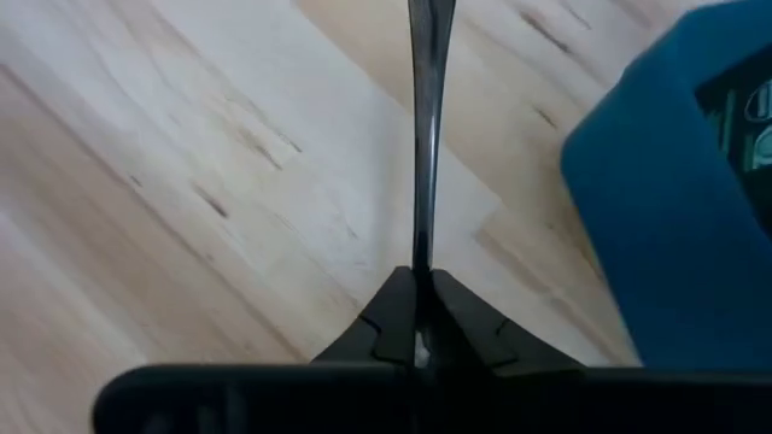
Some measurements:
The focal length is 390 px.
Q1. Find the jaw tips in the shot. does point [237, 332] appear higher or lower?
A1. Lower.

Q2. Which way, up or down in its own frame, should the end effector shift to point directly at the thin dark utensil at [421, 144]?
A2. Up.

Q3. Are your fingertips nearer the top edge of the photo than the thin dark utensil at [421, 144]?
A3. No.

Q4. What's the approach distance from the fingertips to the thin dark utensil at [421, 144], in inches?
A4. 0.6in.

